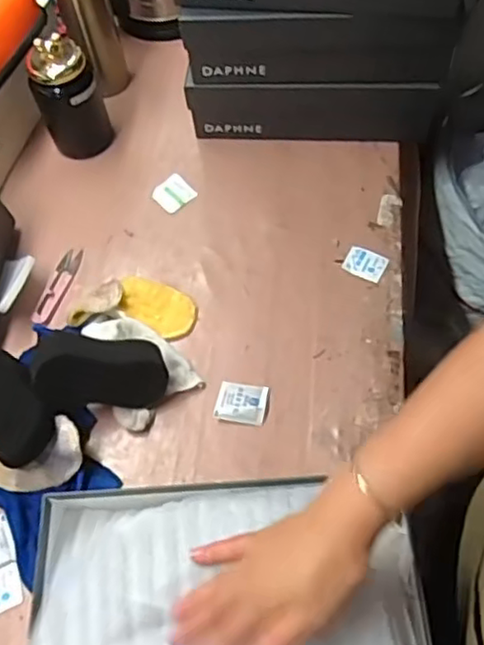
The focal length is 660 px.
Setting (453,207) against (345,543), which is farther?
(453,207)

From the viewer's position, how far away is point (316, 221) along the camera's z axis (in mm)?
773

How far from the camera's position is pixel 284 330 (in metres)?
0.712

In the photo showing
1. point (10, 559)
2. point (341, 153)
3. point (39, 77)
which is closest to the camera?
point (10, 559)

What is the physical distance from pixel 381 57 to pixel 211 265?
0.297m

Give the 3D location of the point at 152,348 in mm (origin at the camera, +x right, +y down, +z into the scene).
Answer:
(-87, 24, 655)

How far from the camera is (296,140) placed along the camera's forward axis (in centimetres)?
82.0

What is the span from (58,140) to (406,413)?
23.35 inches

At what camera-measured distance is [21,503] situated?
0.641m

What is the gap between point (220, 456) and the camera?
663 mm

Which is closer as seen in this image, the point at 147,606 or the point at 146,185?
the point at 147,606

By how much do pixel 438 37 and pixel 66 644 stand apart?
63.7cm

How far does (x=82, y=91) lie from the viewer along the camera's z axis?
74.1 centimetres

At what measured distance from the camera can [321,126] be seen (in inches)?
31.48

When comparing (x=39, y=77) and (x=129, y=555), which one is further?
(x=39, y=77)

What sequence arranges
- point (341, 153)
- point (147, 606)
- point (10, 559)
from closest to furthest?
point (147, 606) < point (10, 559) < point (341, 153)

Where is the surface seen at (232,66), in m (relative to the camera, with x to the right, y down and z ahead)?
(-0.010, -0.290, 0.720)

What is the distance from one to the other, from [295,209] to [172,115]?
230 mm

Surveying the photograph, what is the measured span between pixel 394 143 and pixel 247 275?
0.260 m

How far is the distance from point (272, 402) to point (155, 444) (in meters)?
0.124

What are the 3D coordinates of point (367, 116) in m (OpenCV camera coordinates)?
(0.152, -0.250, 0.777)

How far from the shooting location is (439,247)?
923 mm

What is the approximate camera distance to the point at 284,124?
0.802 m
